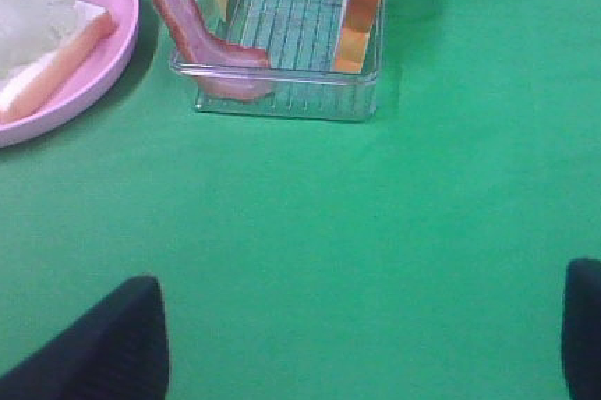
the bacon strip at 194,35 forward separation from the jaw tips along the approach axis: 346 mm.
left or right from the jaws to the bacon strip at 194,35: Left.
